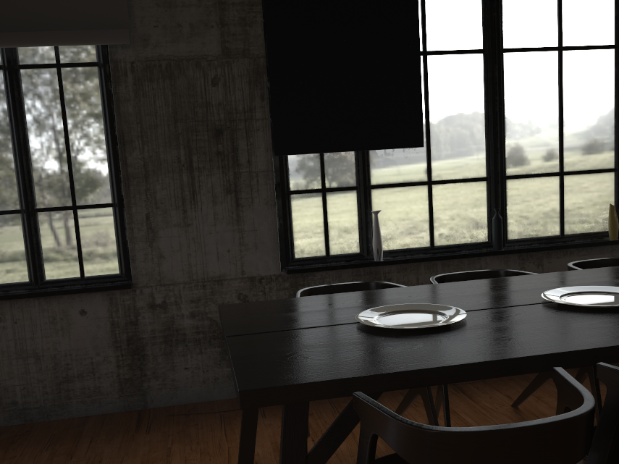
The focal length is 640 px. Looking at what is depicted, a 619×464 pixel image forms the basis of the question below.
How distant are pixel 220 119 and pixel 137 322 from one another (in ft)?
5.48

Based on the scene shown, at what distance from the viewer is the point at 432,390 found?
4.95 metres

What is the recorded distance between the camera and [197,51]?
482 cm

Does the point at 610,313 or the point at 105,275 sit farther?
the point at 105,275

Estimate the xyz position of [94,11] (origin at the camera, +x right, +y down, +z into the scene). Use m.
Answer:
(-1.52, -1.56, 4.62)

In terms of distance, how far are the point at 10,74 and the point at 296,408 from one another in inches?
142

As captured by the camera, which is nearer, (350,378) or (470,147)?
(350,378)

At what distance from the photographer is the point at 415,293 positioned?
12.2 ft

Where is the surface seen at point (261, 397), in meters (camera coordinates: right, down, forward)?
(-0.17, 0.58, 2.20)

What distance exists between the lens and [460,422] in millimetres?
4296

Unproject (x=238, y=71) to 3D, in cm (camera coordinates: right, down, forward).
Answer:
(-53, -120, 488)

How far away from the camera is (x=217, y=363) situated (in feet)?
16.5

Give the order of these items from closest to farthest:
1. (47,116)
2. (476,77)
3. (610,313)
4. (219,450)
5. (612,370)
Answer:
(612,370) → (610,313) → (219,450) → (47,116) → (476,77)

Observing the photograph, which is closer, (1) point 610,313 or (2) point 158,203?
(1) point 610,313

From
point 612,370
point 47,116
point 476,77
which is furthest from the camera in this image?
point 476,77

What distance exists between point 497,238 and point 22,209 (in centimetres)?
374

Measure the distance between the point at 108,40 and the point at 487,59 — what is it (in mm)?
2963

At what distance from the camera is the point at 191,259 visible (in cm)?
492

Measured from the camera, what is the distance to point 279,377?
2311mm

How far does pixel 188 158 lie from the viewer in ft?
16.0

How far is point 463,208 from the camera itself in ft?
17.7

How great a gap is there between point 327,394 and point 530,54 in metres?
4.16

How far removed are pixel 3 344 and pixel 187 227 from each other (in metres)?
1.61
